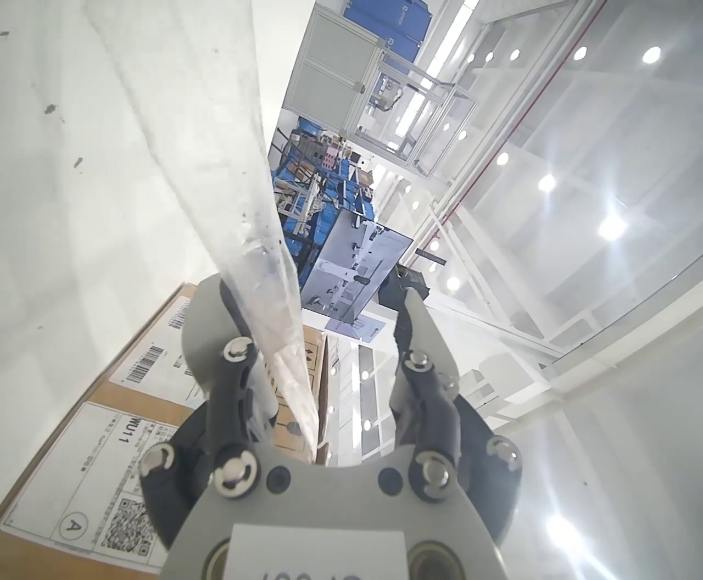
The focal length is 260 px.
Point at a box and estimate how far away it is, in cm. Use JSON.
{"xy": [128, 417], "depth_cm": 16.4}
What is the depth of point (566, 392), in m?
3.90
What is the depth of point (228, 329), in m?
0.09
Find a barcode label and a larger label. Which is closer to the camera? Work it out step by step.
Barcode label: at (138, 373), depth ~ 18.5 cm
Larger label: at (81, 502), depth ~ 12.4 cm
Depths: 12.4 < 18.5
Closer to the camera: larger label
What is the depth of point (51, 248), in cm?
9.9
